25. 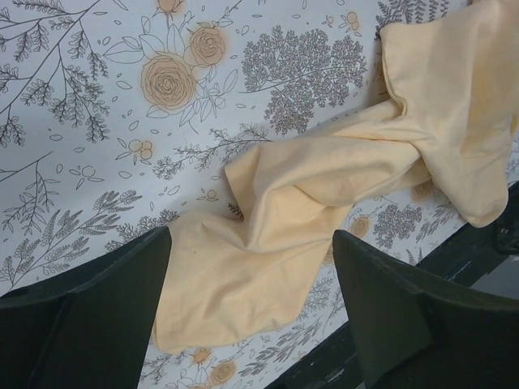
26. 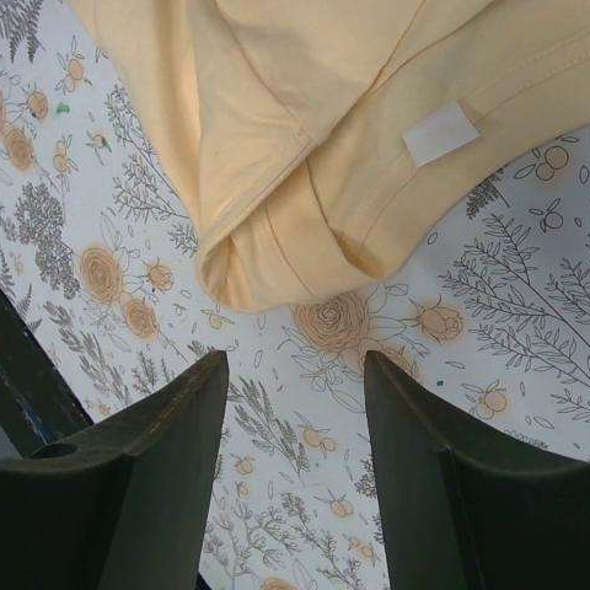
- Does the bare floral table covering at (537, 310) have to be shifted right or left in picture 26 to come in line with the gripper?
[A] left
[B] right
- A
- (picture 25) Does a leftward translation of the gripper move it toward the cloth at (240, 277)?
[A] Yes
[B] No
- A
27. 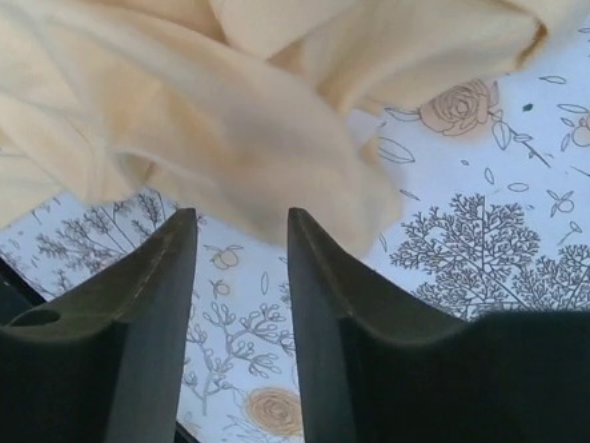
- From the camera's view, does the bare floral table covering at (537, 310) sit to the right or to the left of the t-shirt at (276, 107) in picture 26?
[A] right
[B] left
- A
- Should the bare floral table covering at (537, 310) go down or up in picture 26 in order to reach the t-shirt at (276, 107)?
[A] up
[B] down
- A
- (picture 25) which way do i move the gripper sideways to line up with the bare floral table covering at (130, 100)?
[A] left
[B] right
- A
